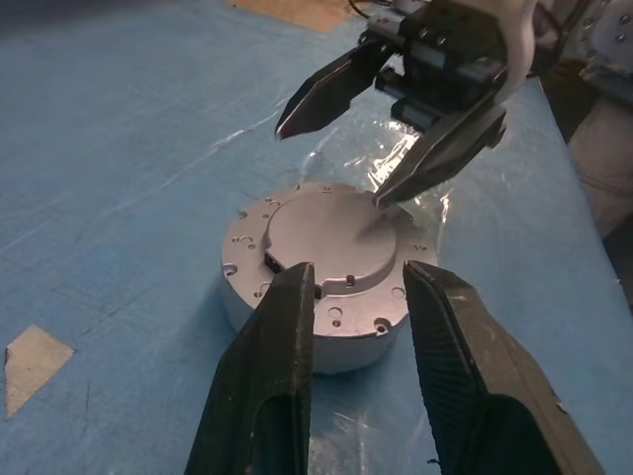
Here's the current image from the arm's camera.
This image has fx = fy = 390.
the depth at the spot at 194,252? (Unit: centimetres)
22 cm
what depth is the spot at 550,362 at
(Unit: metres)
0.22 m
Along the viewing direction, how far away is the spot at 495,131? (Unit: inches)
7 in
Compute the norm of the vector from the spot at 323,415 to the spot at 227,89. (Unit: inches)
13 in
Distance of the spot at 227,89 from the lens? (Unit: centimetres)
39 cm
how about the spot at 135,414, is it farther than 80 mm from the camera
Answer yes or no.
Yes
